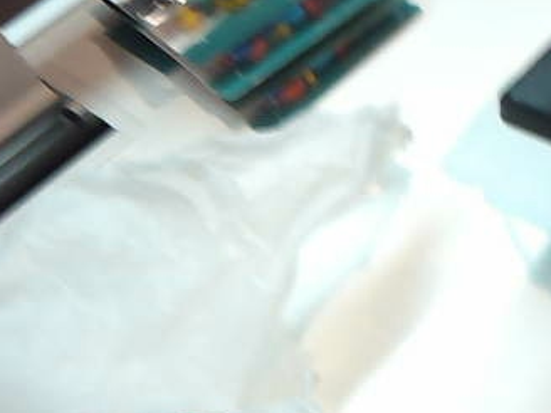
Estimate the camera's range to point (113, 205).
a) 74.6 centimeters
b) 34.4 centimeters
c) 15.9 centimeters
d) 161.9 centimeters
b

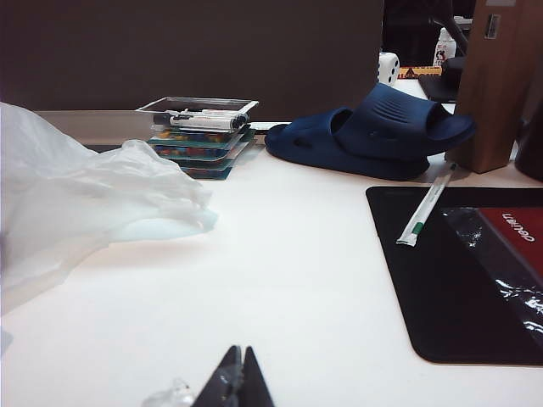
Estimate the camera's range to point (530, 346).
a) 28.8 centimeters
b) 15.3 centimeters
a

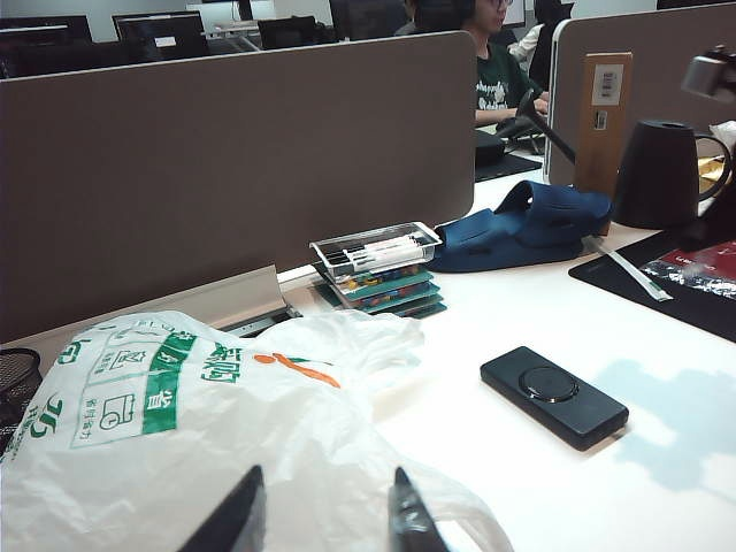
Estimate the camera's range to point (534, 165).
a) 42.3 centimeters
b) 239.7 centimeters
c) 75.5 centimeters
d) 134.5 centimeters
d

